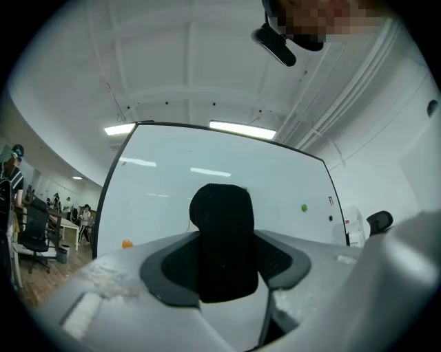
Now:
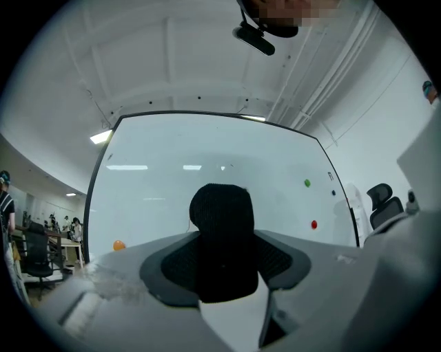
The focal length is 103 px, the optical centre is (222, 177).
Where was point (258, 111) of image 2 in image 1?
[270, 123]
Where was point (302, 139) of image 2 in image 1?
[307, 161]
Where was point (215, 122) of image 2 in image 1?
[225, 139]
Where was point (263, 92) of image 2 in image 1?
[277, 105]
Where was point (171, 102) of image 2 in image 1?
[187, 105]
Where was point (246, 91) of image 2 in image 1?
[260, 103]
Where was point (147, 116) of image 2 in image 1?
[163, 126]
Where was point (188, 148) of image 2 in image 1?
[197, 164]
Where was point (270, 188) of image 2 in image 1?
[266, 210]
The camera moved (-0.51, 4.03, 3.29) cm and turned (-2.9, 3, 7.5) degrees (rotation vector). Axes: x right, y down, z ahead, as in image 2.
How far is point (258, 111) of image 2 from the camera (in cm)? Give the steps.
Same point in image 1: (270, 123)
Lens distortion: too large to triangulate
Estimated depth ≈ 241.7 cm
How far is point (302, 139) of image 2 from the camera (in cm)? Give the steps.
Same point in image 1: (307, 161)
Lens distortion: too large to triangulate
Estimated depth ≈ 52.2 cm
